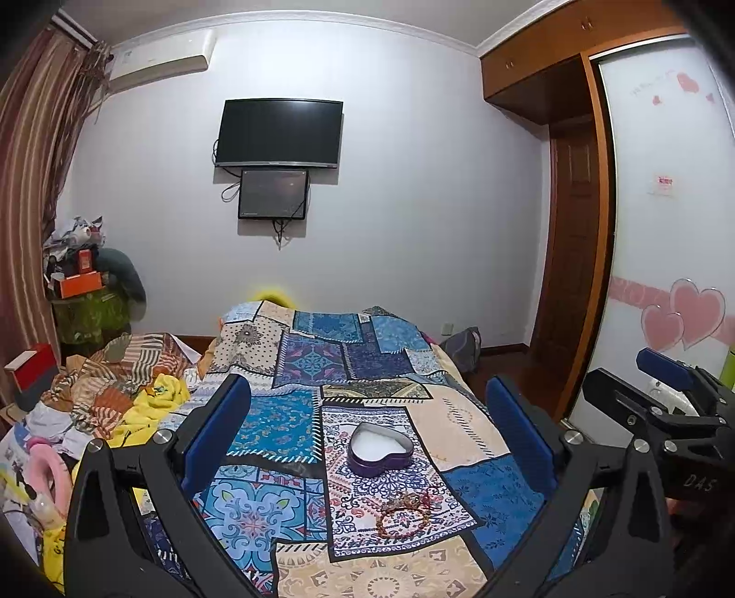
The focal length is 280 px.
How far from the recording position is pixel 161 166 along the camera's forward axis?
1284 mm

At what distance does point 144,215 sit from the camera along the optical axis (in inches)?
52.22

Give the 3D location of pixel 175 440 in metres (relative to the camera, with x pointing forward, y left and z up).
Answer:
(0.060, 0.057, -0.042)

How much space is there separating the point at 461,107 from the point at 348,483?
7.213 feet

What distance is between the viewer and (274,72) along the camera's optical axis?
1304 mm

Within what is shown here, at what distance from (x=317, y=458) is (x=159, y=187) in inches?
71.16

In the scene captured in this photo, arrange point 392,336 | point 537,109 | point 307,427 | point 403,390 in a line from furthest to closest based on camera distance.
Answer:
point 537,109 → point 392,336 → point 403,390 → point 307,427

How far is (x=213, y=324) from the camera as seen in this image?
1.606 metres

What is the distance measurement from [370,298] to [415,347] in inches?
34.49

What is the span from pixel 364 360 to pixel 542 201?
2.101m

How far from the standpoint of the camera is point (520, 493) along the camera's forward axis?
285 millimetres

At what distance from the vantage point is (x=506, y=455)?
383 millimetres

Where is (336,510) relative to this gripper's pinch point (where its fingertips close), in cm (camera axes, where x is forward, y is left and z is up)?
(15.6, 4.1, -24.2)

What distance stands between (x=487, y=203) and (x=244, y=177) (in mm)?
1641

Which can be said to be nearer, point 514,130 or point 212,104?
point 212,104

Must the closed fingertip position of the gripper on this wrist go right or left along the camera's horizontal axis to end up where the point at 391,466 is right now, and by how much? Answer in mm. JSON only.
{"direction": "right", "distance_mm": 35}

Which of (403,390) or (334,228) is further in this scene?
(334,228)

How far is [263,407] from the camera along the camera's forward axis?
50.0cm

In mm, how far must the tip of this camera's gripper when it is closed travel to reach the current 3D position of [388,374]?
703

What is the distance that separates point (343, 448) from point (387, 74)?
2.042 m

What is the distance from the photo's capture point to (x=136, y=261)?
1.370m

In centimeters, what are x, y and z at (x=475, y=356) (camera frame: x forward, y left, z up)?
(175.0, -70.9, -39.8)

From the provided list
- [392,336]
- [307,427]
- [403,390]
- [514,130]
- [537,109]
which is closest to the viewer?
[307,427]

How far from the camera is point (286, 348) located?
82.9 cm

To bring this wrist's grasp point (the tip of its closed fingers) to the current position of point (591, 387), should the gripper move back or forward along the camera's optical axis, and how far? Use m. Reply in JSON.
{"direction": "back", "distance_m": 0.024}

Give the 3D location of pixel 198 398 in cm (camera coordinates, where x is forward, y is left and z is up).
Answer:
(55.9, 41.0, -24.4)

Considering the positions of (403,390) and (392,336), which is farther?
(392,336)
